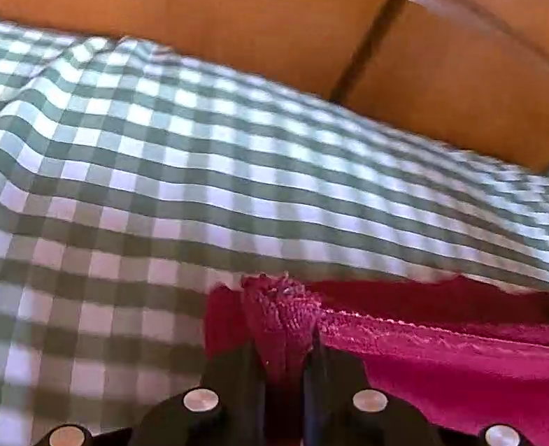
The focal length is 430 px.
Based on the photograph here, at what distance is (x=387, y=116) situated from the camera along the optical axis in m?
0.489

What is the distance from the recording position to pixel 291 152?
12.25 inches

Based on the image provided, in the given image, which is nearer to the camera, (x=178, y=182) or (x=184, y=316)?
(x=184, y=316)

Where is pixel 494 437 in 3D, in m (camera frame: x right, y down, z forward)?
(0.040, 0.039, 0.065)

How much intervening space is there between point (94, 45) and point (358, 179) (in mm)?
239

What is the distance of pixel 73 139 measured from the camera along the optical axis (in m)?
0.242

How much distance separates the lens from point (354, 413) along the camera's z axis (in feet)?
0.238

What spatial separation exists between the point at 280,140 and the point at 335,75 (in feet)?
0.559

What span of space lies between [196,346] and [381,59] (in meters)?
0.364

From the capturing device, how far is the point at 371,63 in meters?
0.433

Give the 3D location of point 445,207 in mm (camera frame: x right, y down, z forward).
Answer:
(151, -13, 358)

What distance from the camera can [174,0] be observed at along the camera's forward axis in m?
0.357

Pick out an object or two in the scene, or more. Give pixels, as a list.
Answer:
- magenta cloth (523, 396)

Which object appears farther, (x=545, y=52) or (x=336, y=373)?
(x=545, y=52)

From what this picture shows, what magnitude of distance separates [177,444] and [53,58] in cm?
31.0

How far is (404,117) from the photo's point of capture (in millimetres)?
492

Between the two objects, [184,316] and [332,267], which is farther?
[332,267]

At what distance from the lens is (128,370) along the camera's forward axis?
0.570 ft
